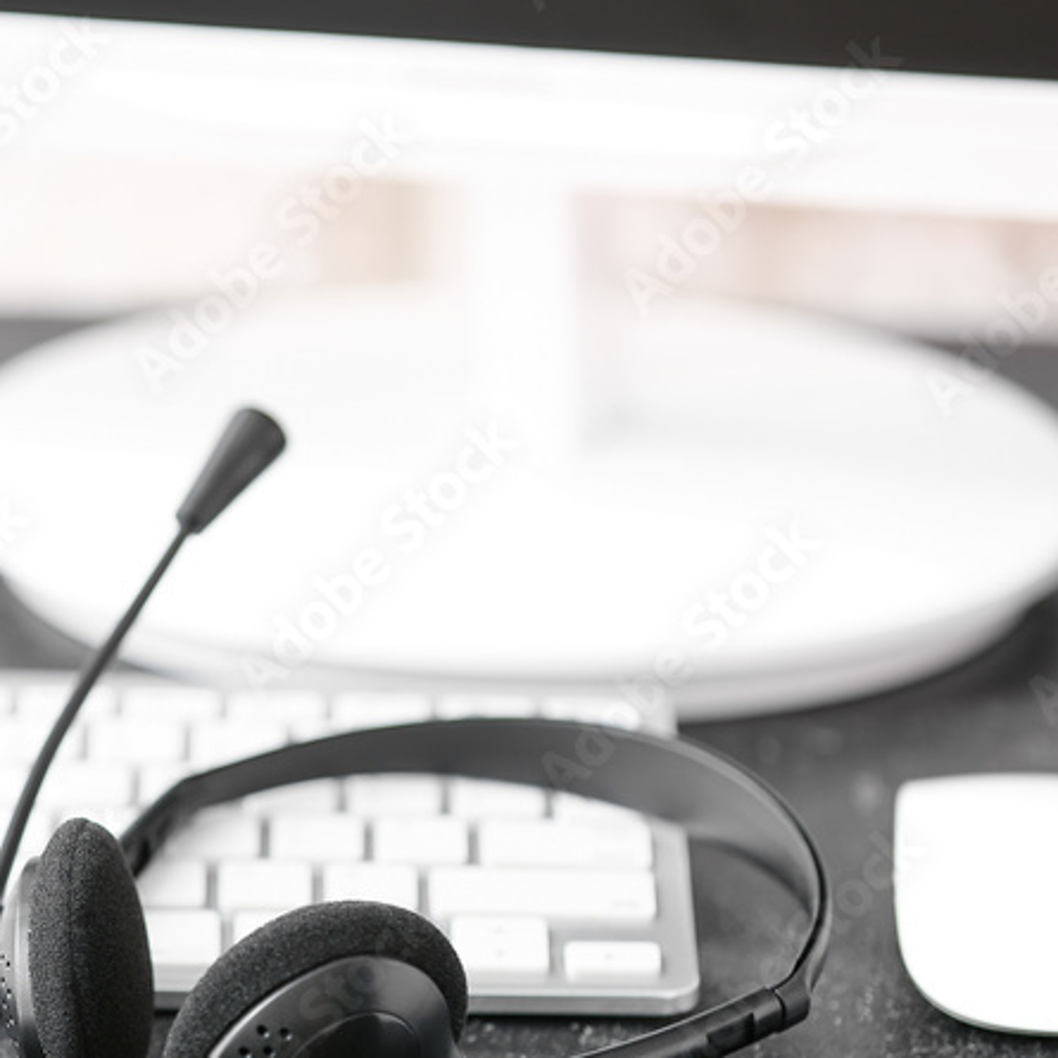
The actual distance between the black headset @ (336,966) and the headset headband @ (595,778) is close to 11.8 cm.
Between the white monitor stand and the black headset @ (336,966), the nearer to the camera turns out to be the black headset.
